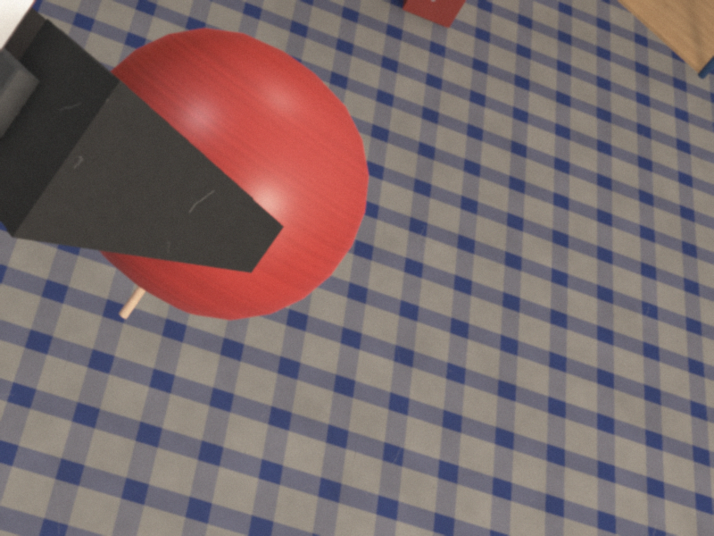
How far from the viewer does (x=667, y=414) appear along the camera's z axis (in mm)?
1504

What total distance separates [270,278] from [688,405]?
1.256 metres

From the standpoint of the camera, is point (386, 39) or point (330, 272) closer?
point (330, 272)

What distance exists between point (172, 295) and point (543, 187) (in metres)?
1.324

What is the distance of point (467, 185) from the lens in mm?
1588

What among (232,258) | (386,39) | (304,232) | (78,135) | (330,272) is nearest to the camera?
(78,135)

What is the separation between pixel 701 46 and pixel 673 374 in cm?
59.0

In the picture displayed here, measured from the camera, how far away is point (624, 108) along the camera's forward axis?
1786 mm

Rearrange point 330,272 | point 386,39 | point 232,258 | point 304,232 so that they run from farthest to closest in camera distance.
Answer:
point 386,39 → point 330,272 → point 304,232 → point 232,258

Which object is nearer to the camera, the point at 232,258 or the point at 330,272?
the point at 232,258

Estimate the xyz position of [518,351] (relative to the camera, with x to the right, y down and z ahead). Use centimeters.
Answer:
(17.5, 9.0, 147.3)

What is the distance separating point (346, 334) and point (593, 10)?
730mm

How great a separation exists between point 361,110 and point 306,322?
32.2 centimetres

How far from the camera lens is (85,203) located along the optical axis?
0.863 feet

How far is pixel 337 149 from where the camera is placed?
343 mm

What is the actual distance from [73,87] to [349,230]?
0.366 ft

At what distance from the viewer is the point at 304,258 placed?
344mm

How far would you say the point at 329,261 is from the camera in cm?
35.4

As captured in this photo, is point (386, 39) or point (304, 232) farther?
point (386, 39)

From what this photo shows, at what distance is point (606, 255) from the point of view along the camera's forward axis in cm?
161.3

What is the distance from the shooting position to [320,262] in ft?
1.148

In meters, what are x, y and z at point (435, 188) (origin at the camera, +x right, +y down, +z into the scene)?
(0.091, -0.092, 1.566)

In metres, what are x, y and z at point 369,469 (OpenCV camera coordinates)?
(0.012, 0.193, 1.312)
